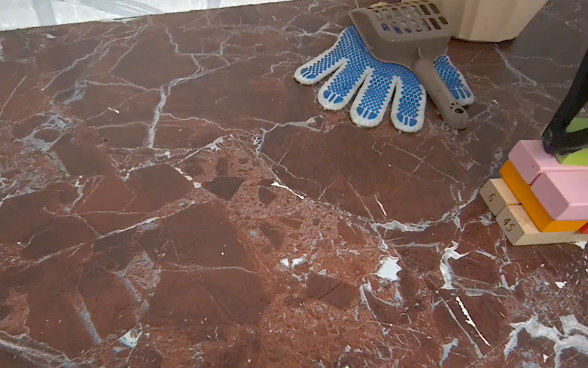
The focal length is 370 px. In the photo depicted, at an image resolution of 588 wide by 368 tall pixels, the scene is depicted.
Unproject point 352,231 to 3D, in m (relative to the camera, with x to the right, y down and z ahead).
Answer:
(0.040, 0.034, 0.280)

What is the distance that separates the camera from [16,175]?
25.3cm

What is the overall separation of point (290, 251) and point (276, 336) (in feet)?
0.196

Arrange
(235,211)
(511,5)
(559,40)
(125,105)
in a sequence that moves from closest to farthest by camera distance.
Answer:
(235,211)
(125,105)
(511,5)
(559,40)

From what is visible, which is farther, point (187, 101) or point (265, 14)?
point (265, 14)

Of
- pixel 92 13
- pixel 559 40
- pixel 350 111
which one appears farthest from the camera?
pixel 559 40

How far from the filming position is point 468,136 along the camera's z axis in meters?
0.385

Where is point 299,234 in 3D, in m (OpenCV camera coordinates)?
(0.003, 0.035, 0.268)

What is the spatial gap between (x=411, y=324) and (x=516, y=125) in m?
0.254

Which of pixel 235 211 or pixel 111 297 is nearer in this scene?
pixel 111 297

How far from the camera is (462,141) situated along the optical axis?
376mm

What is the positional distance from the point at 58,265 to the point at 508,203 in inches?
12.60

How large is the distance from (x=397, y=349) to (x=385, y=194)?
4.71 inches

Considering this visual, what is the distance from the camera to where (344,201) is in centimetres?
29.9

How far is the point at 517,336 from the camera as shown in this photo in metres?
0.249

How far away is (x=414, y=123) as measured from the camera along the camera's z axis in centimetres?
37.5

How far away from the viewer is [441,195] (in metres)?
0.323

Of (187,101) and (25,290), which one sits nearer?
(25,290)

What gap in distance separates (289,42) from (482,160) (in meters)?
0.228

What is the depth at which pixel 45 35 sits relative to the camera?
38.0 cm

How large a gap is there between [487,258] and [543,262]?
41 millimetres

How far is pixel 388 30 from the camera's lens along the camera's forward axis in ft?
1.449

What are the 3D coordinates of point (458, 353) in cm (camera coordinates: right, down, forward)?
(9.6, 9.6, 23.3)
